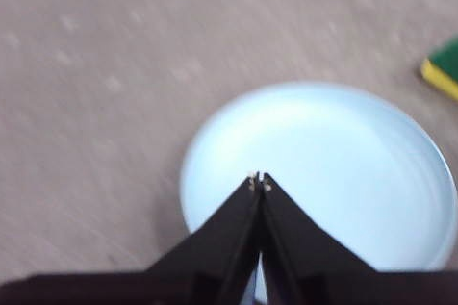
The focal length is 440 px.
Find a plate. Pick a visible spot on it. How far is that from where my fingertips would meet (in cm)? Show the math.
Where the fingertips would meet: pixel (259, 187), depth ≈ 13.3 cm
Plate: pixel (383, 197), depth ≈ 34.0 cm
Forward = object depth − fingertip depth = 34.0 − 13.3 = 20.7 cm
Right of the fingertips ≈ 9.6 cm
Down from the fingertips ≈ 4.9 cm
Distance = √(forward² + right² + down²) = √(20.7² + 9.6² + 4.9²) = 23.3 cm
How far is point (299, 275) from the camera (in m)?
0.076
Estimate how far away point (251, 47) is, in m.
0.502
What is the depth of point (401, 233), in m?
0.318
